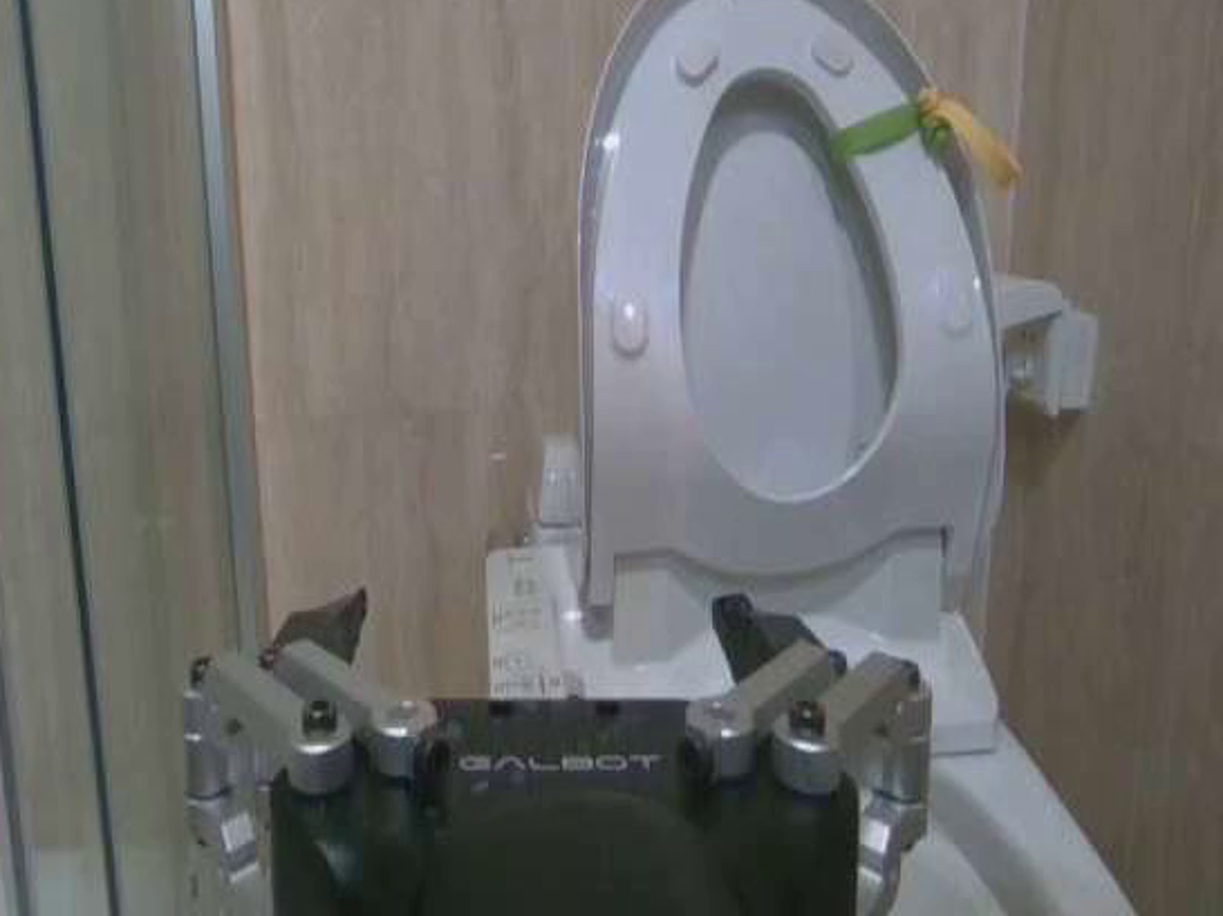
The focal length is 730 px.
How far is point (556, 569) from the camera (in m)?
0.739
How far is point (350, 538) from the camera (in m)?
0.984
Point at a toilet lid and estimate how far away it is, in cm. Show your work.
Pixel: (791, 406)
Edges: (581, 275), (988, 264)
Apparent span = sqrt((988 - 581)^2 + (275 - 264)^2) = 407 px
Physical span: about 36.1 cm
Depth = focal length * physical span / apparent span = 730 * 36.1 / 407 = 64.7 cm
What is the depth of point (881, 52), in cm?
66.3
